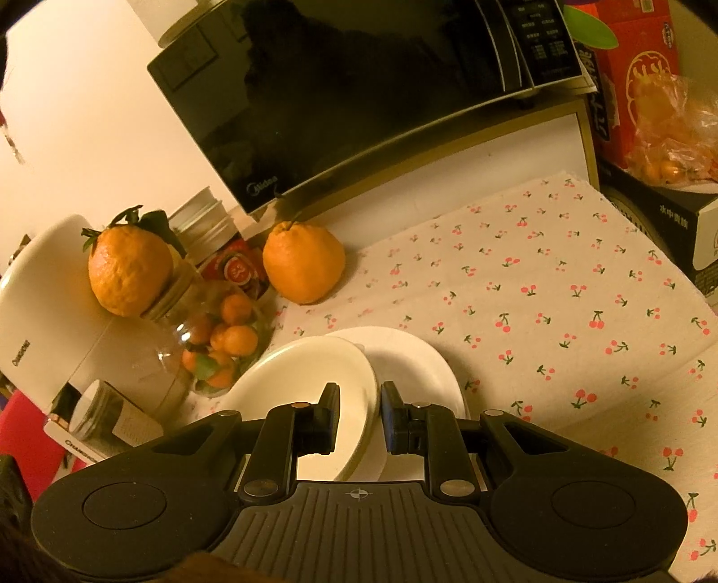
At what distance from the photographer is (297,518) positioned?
0.048 m

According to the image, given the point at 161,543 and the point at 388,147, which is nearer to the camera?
the point at 161,543

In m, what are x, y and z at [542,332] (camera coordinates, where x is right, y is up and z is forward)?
(0.131, -0.016, 0.216)

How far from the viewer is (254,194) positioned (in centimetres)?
34.9

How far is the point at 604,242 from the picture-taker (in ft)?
0.764

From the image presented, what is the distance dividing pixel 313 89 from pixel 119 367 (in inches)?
14.15

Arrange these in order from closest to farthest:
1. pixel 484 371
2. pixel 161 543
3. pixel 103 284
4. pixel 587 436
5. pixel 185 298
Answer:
pixel 161 543
pixel 587 436
pixel 484 371
pixel 103 284
pixel 185 298

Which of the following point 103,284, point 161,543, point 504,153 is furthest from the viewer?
point 504,153

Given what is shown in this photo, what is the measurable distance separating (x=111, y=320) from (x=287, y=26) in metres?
0.361

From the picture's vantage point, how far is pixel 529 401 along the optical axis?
186 mm

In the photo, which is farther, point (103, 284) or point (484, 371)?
point (103, 284)

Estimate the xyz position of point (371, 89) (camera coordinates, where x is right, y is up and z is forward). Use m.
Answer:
(0.011, 0.214, 0.275)

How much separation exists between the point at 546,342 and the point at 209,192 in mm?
394

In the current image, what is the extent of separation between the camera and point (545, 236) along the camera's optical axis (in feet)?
0.923

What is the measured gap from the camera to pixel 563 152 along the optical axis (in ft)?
1.126

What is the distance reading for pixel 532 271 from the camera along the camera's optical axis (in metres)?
0.261

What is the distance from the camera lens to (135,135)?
1.324 ft

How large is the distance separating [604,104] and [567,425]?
0.538 m

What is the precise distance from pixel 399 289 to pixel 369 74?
0.218 m

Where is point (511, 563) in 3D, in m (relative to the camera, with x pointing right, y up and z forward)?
(0.023, -0.038, 0.036)

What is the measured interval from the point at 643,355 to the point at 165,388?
465 millimetres

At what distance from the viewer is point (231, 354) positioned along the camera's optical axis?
1.114 ft

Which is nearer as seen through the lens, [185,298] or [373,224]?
[185,298]
